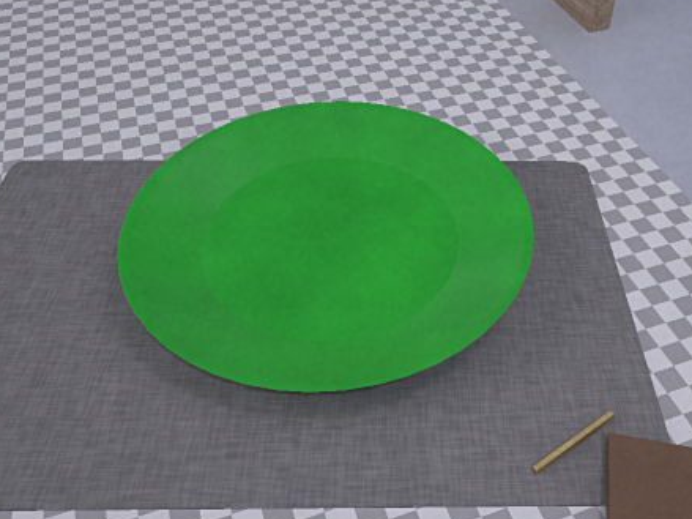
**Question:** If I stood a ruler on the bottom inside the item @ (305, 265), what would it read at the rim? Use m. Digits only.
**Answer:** 0.018

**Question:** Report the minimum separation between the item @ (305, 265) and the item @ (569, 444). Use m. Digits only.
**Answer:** 0.067

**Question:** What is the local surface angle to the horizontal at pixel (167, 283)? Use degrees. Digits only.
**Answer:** 22

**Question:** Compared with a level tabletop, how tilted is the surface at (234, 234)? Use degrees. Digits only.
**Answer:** 0

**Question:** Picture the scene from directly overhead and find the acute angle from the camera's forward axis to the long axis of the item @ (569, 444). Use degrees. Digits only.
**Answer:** 61

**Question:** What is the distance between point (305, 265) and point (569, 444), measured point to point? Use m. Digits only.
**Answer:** 0.188

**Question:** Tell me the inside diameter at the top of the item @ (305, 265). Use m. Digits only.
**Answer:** 0.252

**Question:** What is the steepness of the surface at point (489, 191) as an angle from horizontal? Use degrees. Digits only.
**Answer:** 23

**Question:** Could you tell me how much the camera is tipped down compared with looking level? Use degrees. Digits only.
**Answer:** 47

